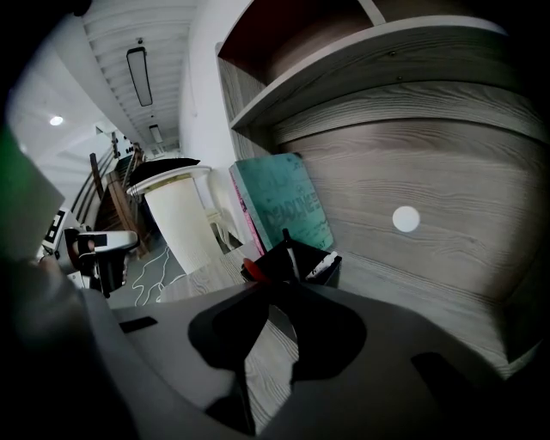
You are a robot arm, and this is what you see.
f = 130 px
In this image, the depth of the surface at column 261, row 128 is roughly 292 millimeters.
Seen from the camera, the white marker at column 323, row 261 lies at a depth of 139 millimeters.
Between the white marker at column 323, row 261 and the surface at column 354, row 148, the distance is 206 millimeters.
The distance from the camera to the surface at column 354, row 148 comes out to 199 millimeters.
